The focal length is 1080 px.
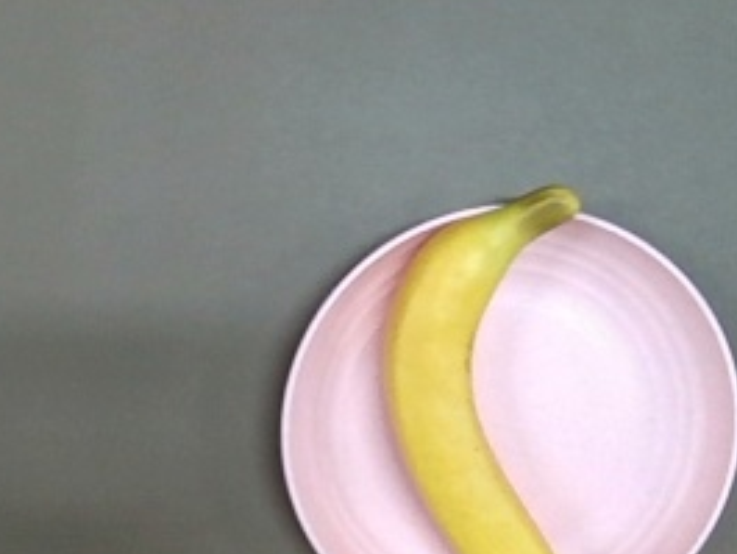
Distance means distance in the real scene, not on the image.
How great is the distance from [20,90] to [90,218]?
0.215ft

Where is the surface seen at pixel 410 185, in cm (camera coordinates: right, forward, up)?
(1.7, 50.0, 4.0)

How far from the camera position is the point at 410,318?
0.474 meters

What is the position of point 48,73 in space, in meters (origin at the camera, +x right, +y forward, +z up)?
(-0.145, 0.487, 0.092)

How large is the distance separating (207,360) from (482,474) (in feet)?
0.440

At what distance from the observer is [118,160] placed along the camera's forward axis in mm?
490

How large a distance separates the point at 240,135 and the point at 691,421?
0.780ft

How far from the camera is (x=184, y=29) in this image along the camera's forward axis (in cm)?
49.1

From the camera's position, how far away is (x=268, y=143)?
1.624ft

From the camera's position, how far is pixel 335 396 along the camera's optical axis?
1.609 ft

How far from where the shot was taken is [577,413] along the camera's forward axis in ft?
1.651

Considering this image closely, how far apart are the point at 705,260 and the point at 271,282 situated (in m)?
0.192

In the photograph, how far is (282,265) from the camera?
1.630ft

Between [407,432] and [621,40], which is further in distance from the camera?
[621,40]

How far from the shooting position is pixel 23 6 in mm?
485

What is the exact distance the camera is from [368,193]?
49.9 centimetres

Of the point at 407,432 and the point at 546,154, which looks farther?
the point at 546,154

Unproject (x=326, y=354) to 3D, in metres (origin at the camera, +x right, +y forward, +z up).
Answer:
(-0.019, 0.488, -0.035)

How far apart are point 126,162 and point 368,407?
15.7cm

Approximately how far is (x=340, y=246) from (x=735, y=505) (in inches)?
8.50
